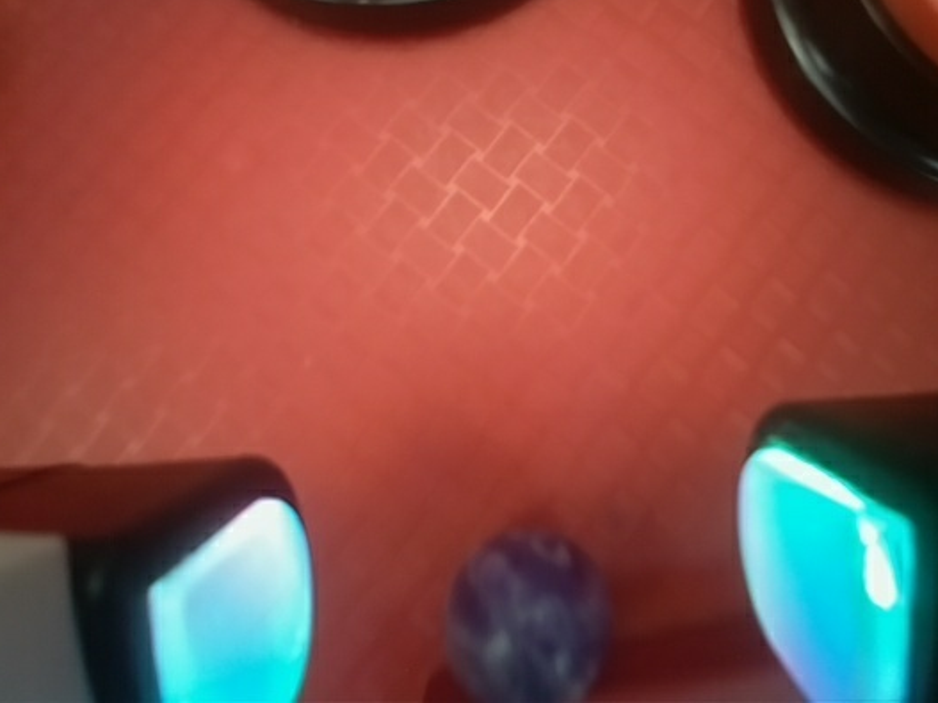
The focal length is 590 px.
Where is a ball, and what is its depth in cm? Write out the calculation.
Location: (527, 614)
Edges: (447, 615), (609, 615)
Apparent size = 609 − 447 = 162 px
Actual size ≈ 2.5 cm
Distance = focal length × actual size / apparent size = 590 × 2.5 / 162 = 9.1 cm
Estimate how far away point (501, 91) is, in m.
0.118
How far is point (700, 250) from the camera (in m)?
0.117
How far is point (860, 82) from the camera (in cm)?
10.3
